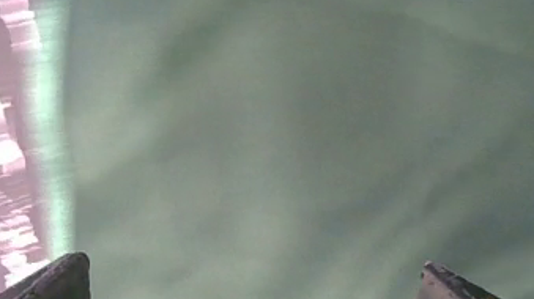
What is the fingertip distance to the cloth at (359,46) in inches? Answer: 2.4
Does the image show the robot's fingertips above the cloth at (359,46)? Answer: no
